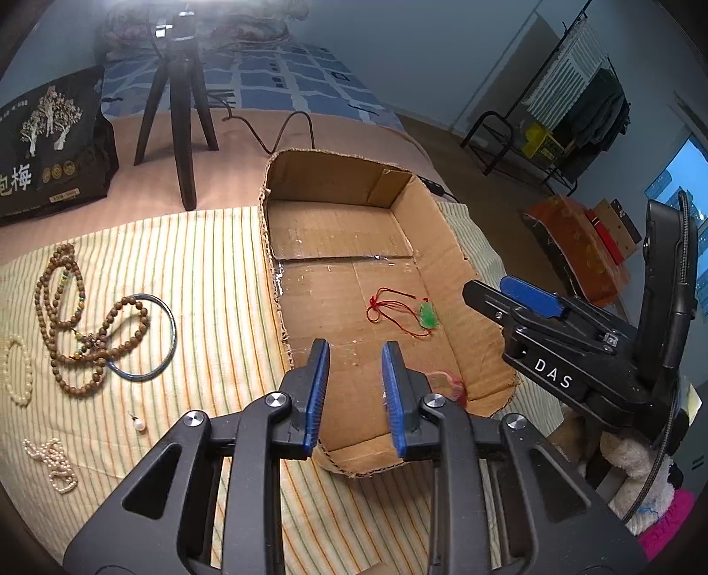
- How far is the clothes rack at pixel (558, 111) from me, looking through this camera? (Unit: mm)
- 1239 mm.
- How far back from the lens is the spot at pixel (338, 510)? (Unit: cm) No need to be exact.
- 14 cm.
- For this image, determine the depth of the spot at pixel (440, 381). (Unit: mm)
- 224 mm.
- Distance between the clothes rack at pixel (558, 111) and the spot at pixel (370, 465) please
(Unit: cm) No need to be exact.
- 223 cm.
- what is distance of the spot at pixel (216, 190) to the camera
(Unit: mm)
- 262 mm.
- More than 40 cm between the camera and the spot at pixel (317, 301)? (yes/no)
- No.
